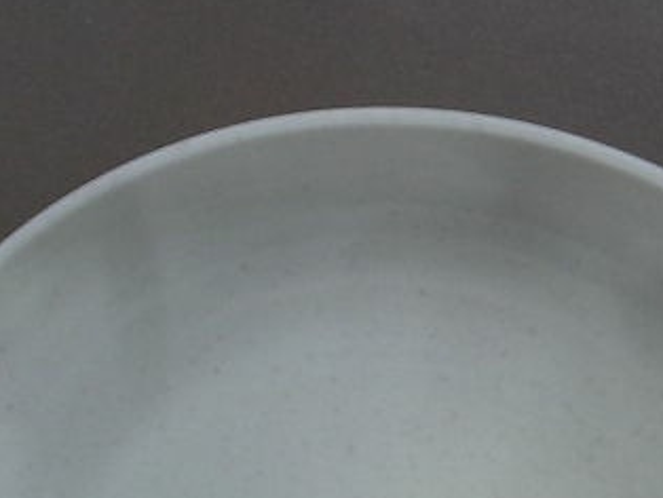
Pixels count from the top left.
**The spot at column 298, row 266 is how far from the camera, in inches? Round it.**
~7 in

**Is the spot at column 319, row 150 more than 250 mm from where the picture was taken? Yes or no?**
No

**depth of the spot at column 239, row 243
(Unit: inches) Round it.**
~7 in

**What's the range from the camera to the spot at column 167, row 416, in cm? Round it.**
~18 cm

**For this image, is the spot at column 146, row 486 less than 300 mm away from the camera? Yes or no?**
Yes

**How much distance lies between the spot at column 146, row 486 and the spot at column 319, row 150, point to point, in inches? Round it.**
~3 in

